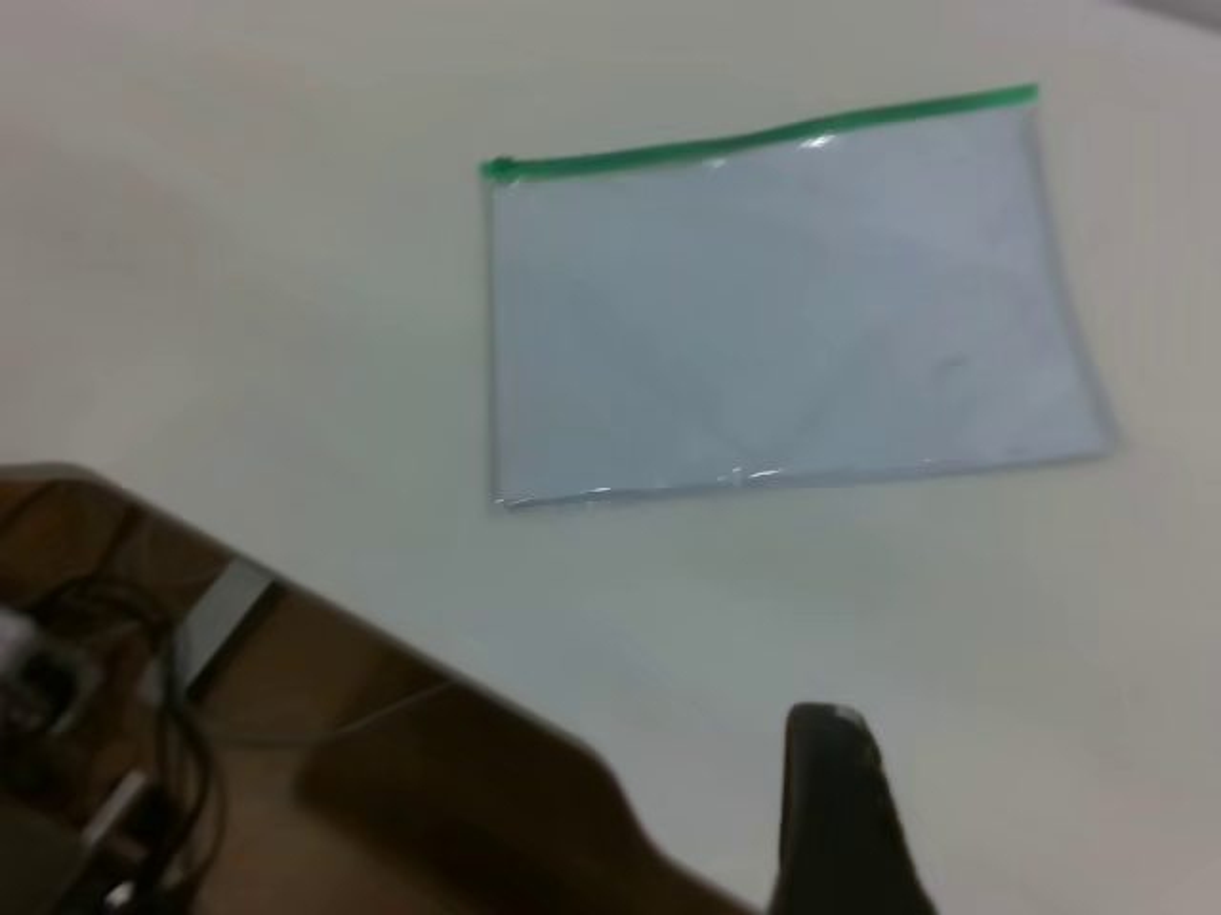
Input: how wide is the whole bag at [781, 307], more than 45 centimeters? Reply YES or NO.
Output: NO
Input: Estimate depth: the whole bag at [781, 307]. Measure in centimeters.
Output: Seen from the camera, the whole bag at [781, 307] lies at a depth of 60.4 centimeters.
